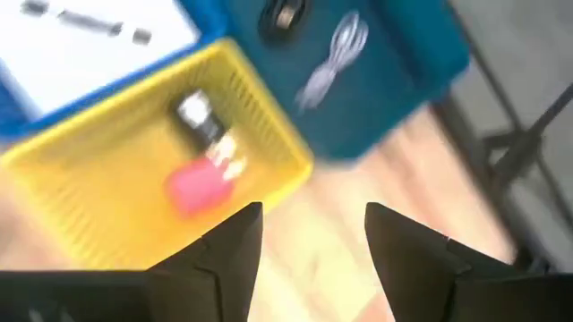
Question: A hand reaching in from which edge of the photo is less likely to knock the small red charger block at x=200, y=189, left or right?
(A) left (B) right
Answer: (B)

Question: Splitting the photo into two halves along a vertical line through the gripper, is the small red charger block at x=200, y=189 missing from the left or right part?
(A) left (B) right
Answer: (B)

